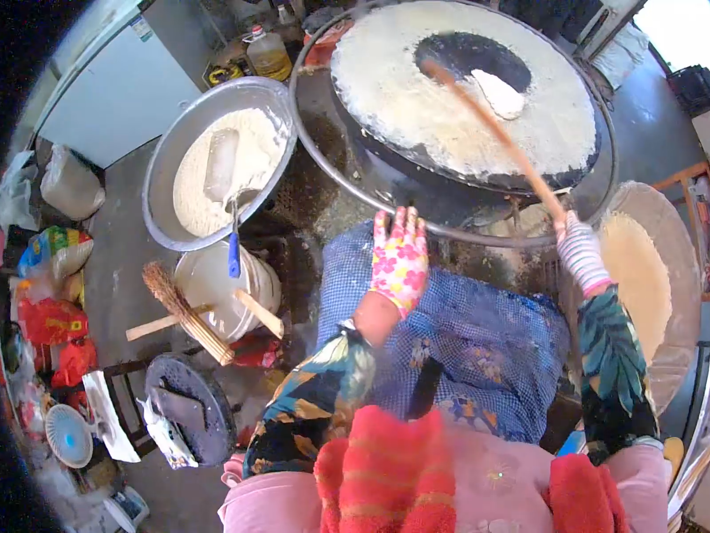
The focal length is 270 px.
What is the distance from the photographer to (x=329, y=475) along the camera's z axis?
164 millimetres

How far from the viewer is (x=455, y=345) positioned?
1.509ft

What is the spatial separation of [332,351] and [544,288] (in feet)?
2.801

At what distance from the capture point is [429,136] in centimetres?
40.9

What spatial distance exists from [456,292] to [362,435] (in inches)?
15.97

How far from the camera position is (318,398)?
0.303 metres

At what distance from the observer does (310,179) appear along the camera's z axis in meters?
0.949

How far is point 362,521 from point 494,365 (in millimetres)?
401

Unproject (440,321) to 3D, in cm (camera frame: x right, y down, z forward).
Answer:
(15.6, 10.2, 47.8)

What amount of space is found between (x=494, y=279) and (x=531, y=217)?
30.4cm

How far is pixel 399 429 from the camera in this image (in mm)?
194

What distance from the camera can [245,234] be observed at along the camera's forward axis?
0.853 metres

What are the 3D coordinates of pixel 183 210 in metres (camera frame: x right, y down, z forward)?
(-0.546, -0.179, 0.724)

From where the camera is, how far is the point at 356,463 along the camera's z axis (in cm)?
16.0

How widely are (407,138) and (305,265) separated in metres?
0.625

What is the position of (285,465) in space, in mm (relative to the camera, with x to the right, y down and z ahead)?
(-75, 183, 203)

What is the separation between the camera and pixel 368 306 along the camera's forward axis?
1.184ft
